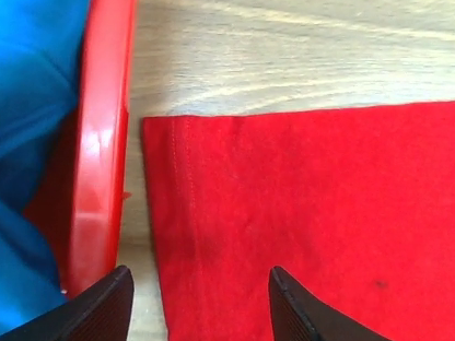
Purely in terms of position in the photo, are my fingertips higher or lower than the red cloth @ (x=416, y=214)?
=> In the photo, the fingertips appear lower than the red cloth @ (x=416, y=214).
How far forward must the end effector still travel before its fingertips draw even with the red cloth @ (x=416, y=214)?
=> 6.0 centimeters more.
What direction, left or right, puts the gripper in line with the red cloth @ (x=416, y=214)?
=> Right, I think.
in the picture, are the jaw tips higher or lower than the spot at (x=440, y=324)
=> In the picture, the jaw tips appear higher than the spot at (x=440, y=324).
